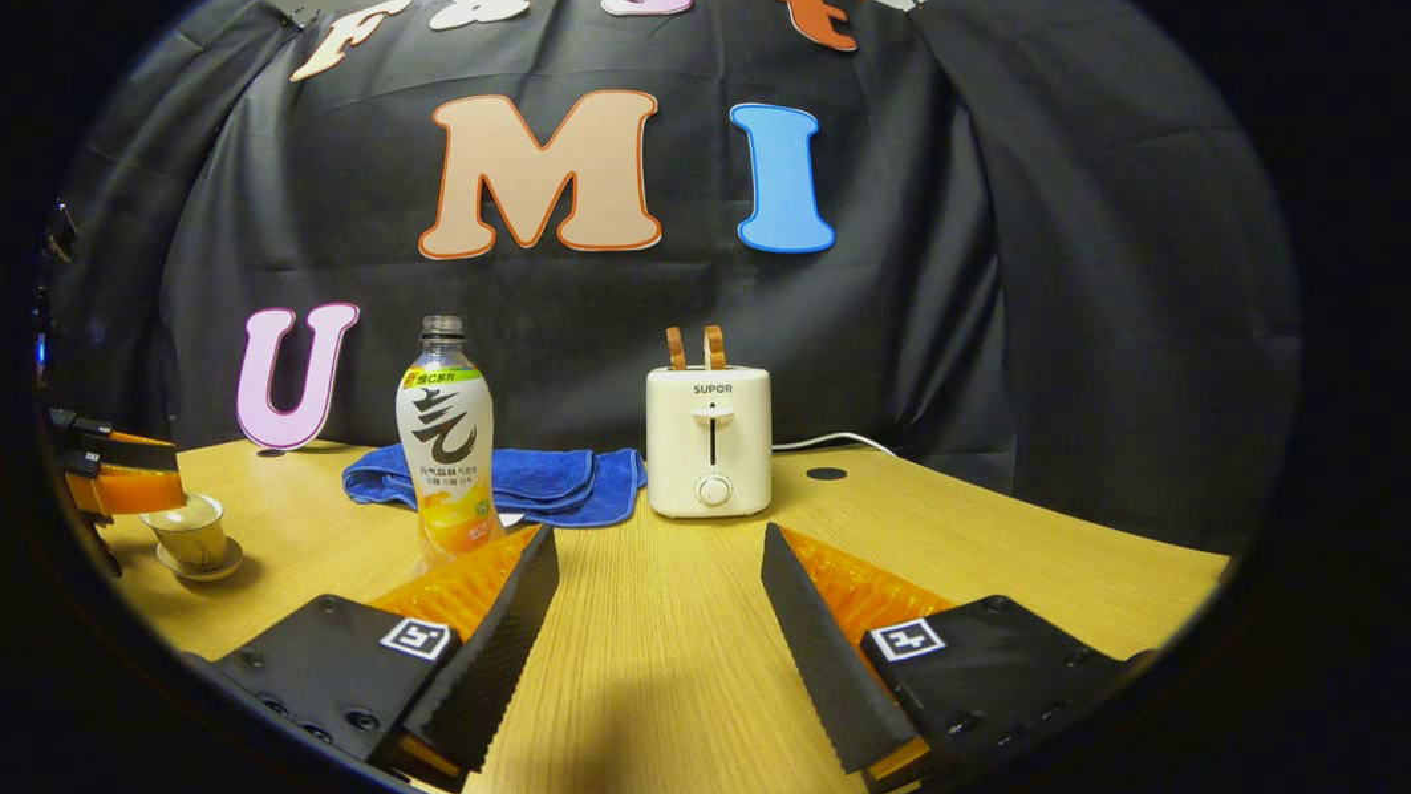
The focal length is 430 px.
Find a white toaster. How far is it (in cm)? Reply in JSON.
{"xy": [706, 406], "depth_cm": 40.6}
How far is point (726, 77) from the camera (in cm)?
67.5
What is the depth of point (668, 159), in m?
0.67
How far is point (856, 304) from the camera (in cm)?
70.3
